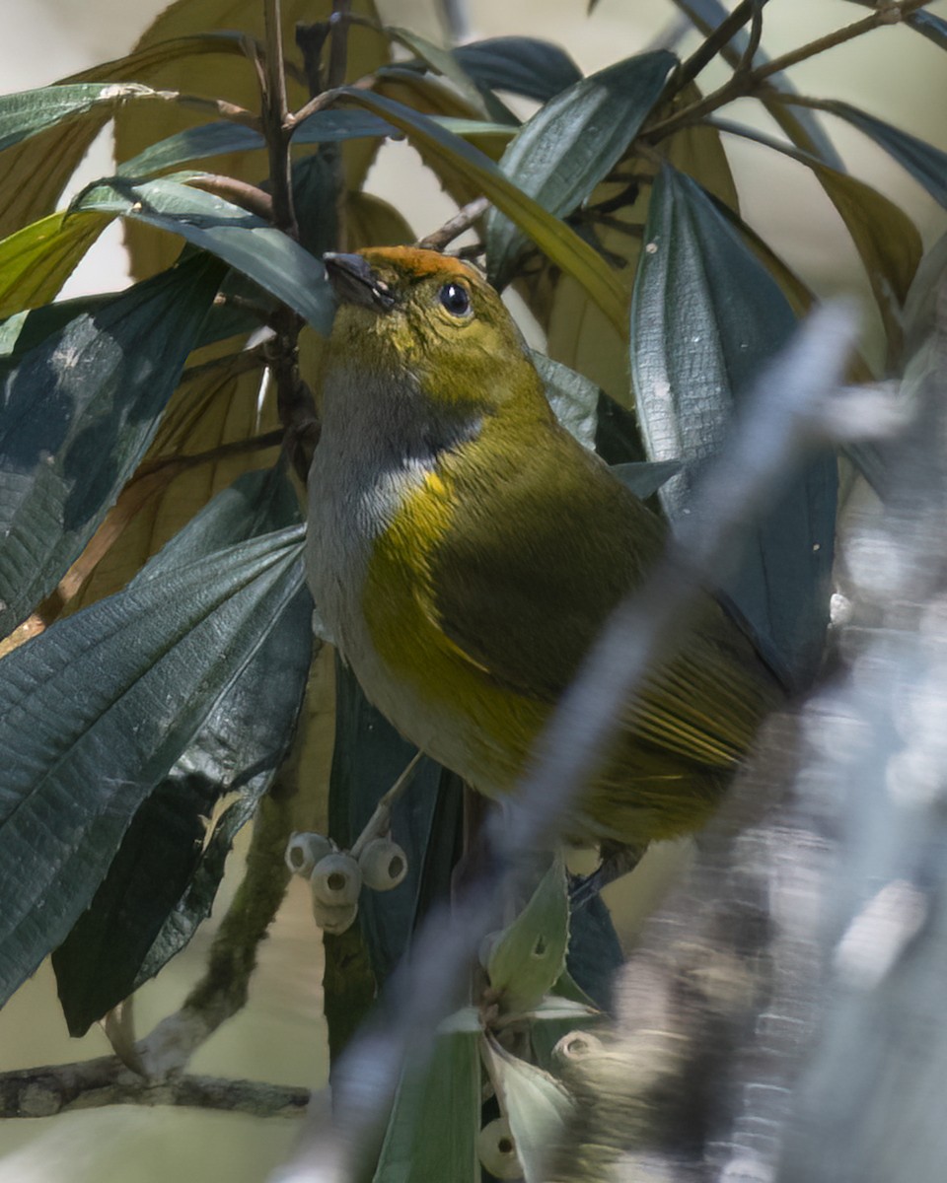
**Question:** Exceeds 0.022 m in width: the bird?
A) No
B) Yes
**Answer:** B) Yes

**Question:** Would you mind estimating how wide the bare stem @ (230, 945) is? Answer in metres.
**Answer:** 0.007 m.

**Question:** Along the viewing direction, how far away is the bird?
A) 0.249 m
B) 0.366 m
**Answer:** A) 0.249 m

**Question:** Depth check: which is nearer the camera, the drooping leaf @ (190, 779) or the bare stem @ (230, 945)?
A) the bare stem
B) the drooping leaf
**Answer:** B) the drooping leaf

